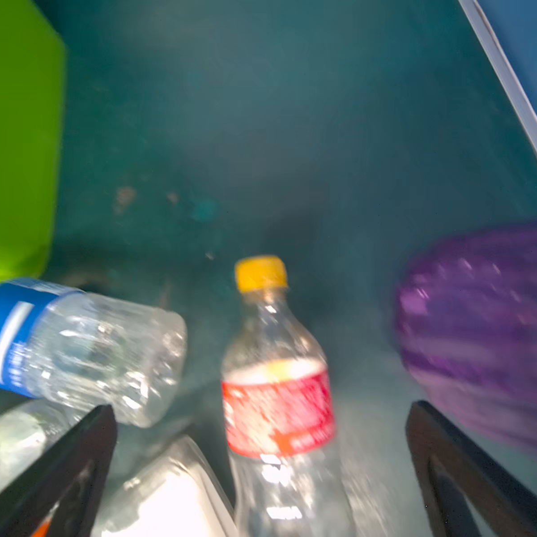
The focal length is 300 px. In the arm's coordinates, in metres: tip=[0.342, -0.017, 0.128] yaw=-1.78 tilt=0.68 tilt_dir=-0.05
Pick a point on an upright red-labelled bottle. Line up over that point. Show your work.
Upright red-labelled bottle: at (278, 404)
Spot straight below the gripper: (263, 386)
Offset right in the image ≈ 0.007 m
Offset up in the image ≈ -0.007 m
Image right, in the arm's axes = (cos(yaw), sin(yaw)) = (cos(-1.78), sin(-1.78)) = (-0.208, -0.978)
Image up, in the arm's axes = (-sin(yaw), cos(yaw)) = (0.978, -0.208)
Move = offset right × image right + offset up × image up = 0.007 × (-0.208, -0.978) + (-0.007) × (0.978, -0.208) = (-0.008, -0.005) m
New position = tip + move = (0.342, -0.017) + (-0.008, -0.005) = (0.334, -0.022) m
Distance to move = √((-0.008)² + (-0.005)²) = 0.009 m
Lined up to begin with (within 0.02 m)? 0.009 < 0.02, so yes
